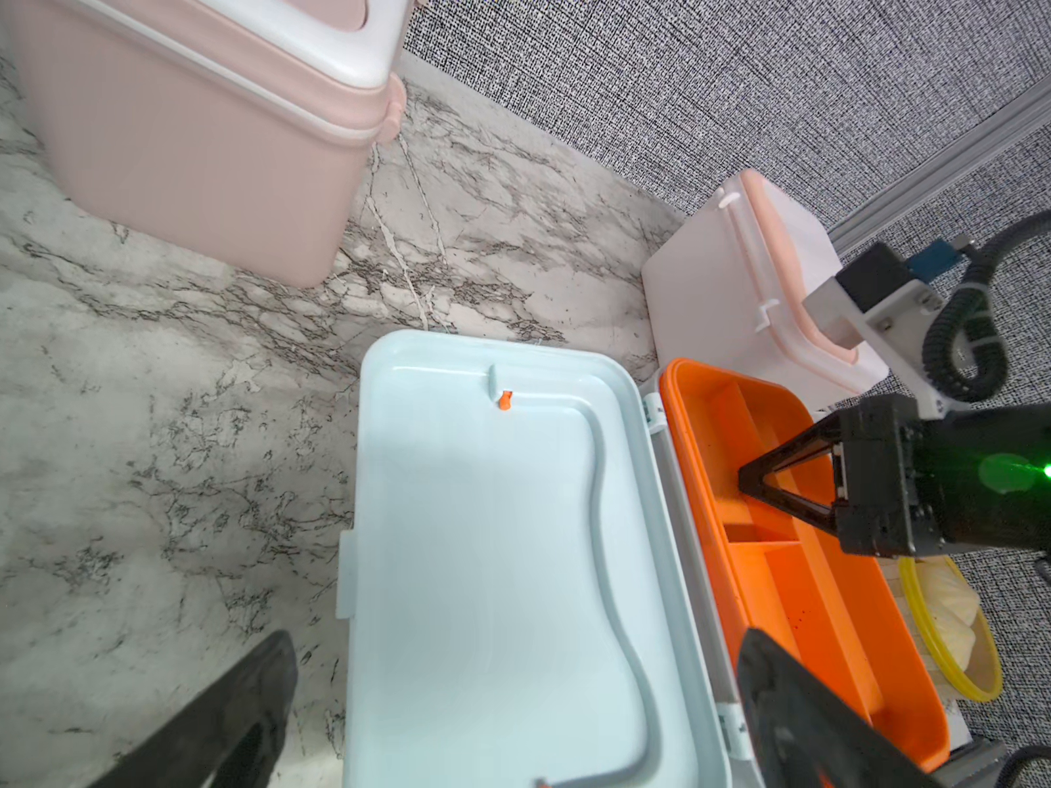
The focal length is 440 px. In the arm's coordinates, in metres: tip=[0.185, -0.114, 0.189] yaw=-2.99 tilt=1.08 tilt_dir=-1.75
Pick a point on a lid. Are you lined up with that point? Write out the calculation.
Lid: pixel (525, 660)
Spot straight below the gripper: (379, 657)
Gap right in the image ≈ 0.060 m
Gap up in the image ≈ -0.001 m
Image right, in the arm's axes = (cos(yaw), sin(yaw)) = (cos(-2.99), sin(-2.99)) = (-0.989, -0.151)
Image up, in the arm's axes = (-sin(yaw), cos(yaw)) = (0.151, -0.989)
Move = gap right * image right + gap up * image up = 0.060 * (-0.989, -0.151) + (-0.001) * (0.151, -0.989) = (-0.059, -0.008) m
New position = tip + move = (0.185, -0.114) + (-0.059, -0.008) = (0.126, -0.122) m
Distance to move = sqrt((-0.059)^2 + (-0.008)^2) = 0.060 m
Lined up (within 0.02 m)? 0.060 >= 0.02, so no
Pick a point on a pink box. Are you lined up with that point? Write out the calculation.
Pink box: pixel (211, 113)
Spot straight below the gripper: (379, 657)
Gap right in the image ≈ -0.114 m
Gap up in the image ≈ 0.210 m
Image right, in the arm's axes = (cos(yaw), sin(yaw)) = (cos(-2.99), sin(-2.99)) = (-0.989, -0.151)
Image up, in the arm's axes = (-sin(yaw), cos(yaw)) = (0.151, -0.989)
Move = gap right * image right + gap up * image up = -0.114 * (-0.989, -0.151) + 0.210 * (0.151, -0.989) = (0.144, -0.190) m
New position = tip + move = (0.185, -0.114) + (0.144, -0.190) = (0.329, -0.304) m
Distance to move = sqrt(0.144^2 + (-0.190)^2) = 0.238 m
Lined up (within 0.02 m)? 0.238 >= 0.02, so no
